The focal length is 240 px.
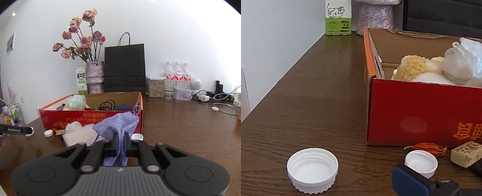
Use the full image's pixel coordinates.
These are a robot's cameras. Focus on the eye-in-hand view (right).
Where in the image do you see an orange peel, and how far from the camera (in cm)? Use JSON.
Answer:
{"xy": [427, 148], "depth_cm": 21.8}

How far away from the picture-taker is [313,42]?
30.09 inches

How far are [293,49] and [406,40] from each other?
494 millimetres

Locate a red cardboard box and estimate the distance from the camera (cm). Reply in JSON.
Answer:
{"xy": [430, 114], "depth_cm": 20.9}

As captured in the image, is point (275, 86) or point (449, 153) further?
point (275, 86)

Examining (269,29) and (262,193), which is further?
(269,29)

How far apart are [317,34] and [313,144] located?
0.588 metres

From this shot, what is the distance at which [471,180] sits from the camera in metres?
0.195

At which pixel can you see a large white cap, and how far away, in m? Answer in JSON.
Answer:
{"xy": [312, 174], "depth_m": 0.176}

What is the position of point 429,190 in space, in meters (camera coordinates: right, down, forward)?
(0.032, 0.040, 0.098)

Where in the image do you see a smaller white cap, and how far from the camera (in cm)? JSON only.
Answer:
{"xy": [421, 163], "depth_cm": 20.1}

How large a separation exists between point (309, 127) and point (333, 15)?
44.6cm

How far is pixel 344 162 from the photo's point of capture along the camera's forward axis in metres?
0.211

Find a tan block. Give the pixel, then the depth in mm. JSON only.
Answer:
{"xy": [468, 154], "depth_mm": 200}

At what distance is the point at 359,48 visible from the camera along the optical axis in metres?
0.535

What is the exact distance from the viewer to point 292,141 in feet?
0.761

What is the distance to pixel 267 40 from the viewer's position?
2.544 feet

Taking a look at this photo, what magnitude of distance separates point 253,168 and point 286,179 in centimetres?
3.5

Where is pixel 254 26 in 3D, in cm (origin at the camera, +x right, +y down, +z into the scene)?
(-36.6, -25.6, 75.4)

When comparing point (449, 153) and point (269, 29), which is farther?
point (269, 29)

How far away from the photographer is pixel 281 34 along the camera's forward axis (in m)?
0.761

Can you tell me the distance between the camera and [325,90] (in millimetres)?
340
